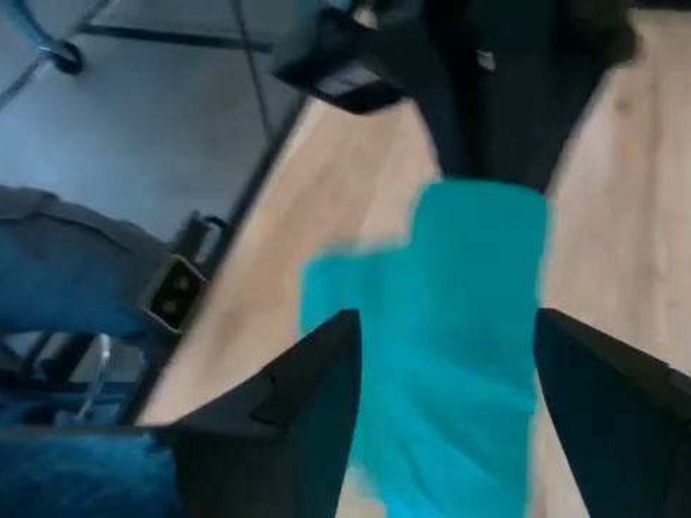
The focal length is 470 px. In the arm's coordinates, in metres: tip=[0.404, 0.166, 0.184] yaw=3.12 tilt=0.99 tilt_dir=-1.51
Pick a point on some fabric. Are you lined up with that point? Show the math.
Fabric: pixel (441, 289)
Spot straight below the gripper: (466, 483)
Gap right in the image ≈ -0.003 m
Gap up in the image ≈ 0.025 m
Image right, in the arm's axes = (cos(yaw), sin(yaw)) = (cos(3.12), sin(3.12)) = (-1.000, 0.022)
Image up, in the arm's axes = (-sin(yaw), cos(yaw)) = (-0.022, -1.000)
Move = gap right · image right + gap up · image up = -0.003 · (-1.000, 0.022) + 0.025 · (-0.022, -1.000) = (0.002, -0.025) m
Target = tip + move = (0.404, 0.166) + (0.002, -0.025) = (0.406, 0.141) m
Distance to move = √(0.002² + (-0.025)²) = 0.025 m
Lined up (within 0.02 m)? 0.025 ≥ 0.02, so no
